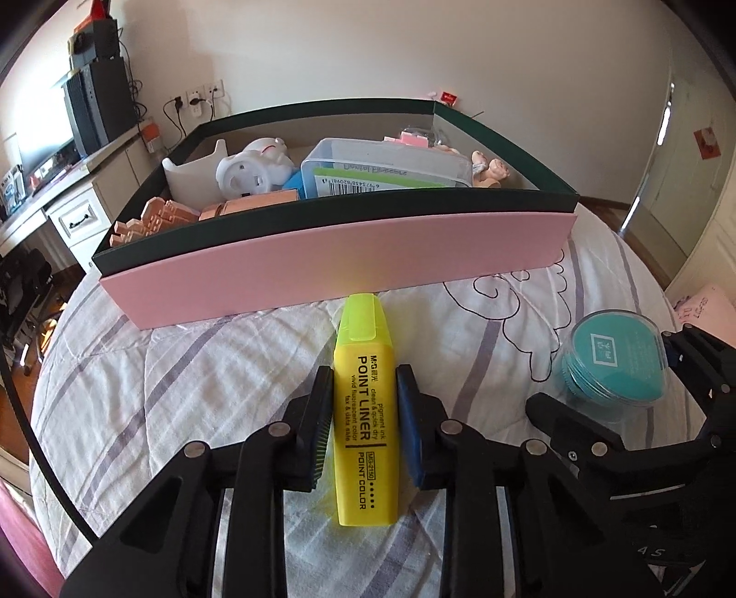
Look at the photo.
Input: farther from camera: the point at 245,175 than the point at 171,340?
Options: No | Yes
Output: Yes
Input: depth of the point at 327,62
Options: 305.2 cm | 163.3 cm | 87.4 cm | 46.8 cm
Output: 87.4 cm
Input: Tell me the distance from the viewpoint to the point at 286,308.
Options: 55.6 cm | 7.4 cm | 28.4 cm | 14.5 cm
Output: 14.5 cm
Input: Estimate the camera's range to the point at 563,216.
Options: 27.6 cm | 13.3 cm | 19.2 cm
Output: 13.3 cm
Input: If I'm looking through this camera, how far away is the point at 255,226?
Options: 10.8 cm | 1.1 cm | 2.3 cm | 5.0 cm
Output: 10.8 cm
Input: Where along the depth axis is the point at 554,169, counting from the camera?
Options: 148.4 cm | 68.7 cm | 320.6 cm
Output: 148.4 cm
